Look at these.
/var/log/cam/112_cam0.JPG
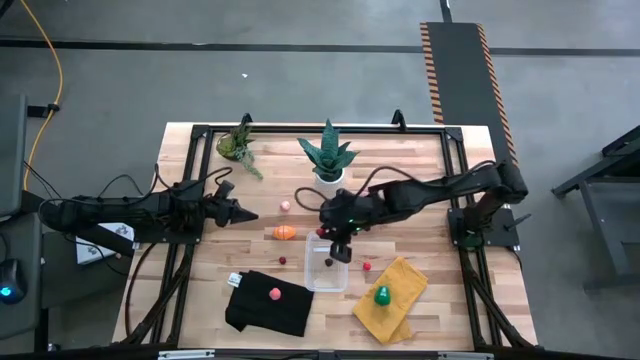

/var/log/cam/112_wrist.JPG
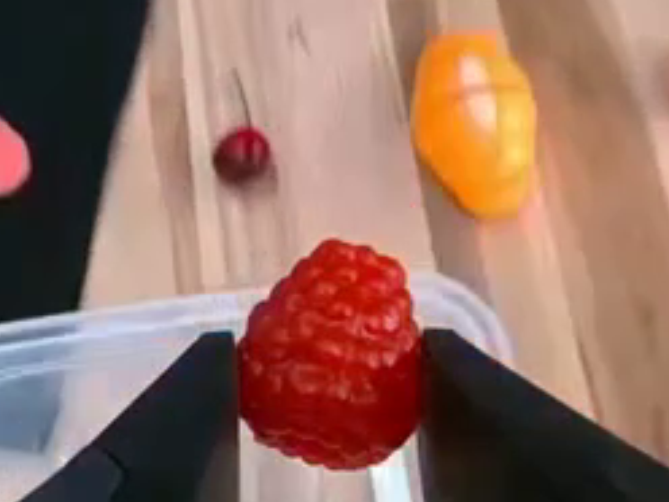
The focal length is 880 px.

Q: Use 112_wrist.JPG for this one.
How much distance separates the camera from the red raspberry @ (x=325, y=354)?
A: 4.0 inches
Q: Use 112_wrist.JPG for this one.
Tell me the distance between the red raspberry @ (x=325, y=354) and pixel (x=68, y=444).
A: 9.7 inches
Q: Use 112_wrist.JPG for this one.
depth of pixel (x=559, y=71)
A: 14.0 inches
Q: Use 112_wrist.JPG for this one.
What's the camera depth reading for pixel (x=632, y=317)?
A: 12.8 inches
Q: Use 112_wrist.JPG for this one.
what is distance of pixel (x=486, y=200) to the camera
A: 12.9 inches
